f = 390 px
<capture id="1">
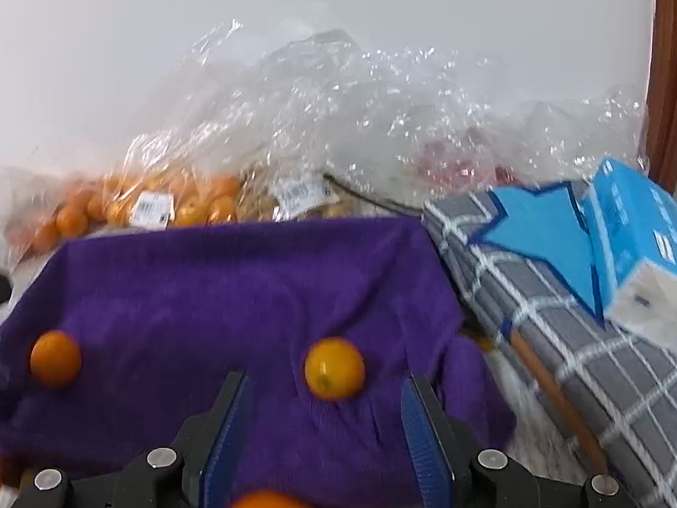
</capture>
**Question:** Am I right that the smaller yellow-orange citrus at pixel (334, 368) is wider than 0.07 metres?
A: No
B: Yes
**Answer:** A

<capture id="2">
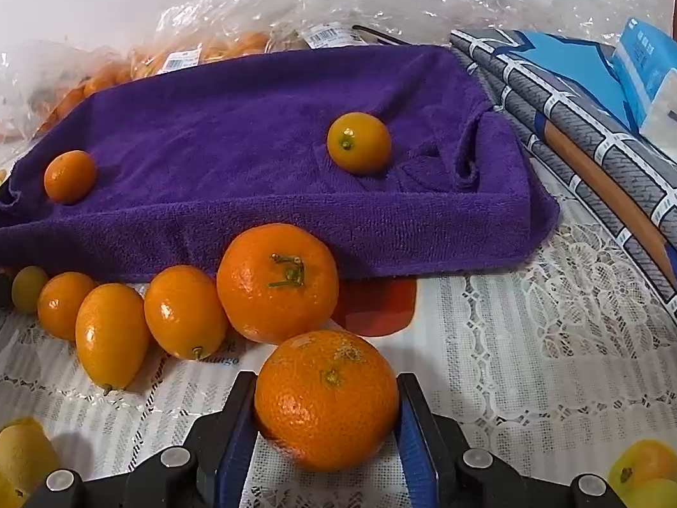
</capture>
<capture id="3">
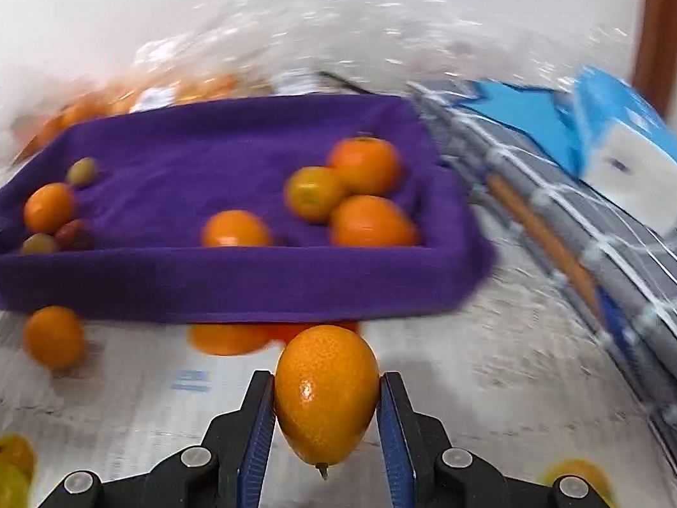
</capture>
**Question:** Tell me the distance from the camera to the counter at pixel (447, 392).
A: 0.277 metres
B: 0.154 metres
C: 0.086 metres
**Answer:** B

